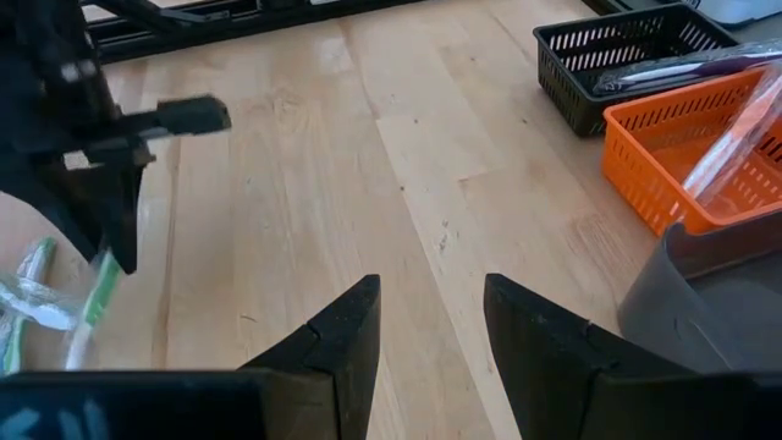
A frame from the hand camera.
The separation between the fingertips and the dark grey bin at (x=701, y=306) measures 15 centimeters.
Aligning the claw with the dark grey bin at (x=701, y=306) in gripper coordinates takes 13 centimeters to the right and 4 centimeters down.
